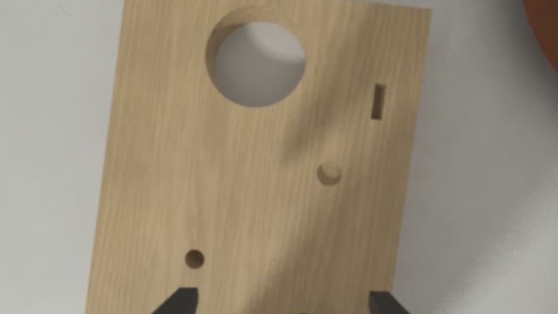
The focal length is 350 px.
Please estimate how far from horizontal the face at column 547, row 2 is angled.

~17 degrees.

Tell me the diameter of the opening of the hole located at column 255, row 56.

~2.0 inches.

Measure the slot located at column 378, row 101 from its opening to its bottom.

~0.4 inches.

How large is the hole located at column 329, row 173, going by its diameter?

~0.5 inches.

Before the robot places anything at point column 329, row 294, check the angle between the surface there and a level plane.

~0 degrees.

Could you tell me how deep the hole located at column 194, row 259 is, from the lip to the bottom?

~0.5 inches.

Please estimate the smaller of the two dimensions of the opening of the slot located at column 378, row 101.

~0.2 inches.

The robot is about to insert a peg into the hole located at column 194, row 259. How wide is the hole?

~0.4 inches.

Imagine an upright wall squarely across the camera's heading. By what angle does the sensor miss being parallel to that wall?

~87 degrees.

